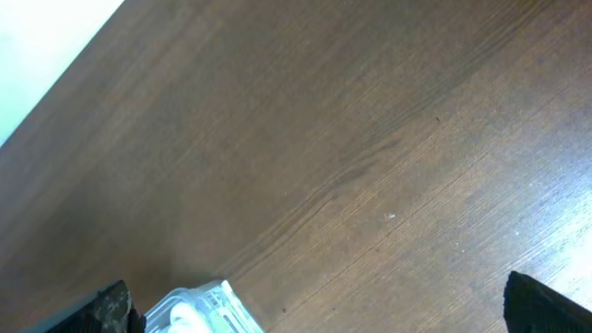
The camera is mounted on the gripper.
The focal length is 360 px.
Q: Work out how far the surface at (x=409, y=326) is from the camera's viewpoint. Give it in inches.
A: about 16.2in
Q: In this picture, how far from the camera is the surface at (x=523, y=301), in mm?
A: about 80mm
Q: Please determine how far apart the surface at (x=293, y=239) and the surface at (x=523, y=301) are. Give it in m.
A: about 0.379m
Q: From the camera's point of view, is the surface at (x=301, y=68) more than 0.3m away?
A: yes
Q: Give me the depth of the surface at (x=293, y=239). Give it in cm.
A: about 45.0cm
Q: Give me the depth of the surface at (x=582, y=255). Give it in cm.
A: about 36.8cm
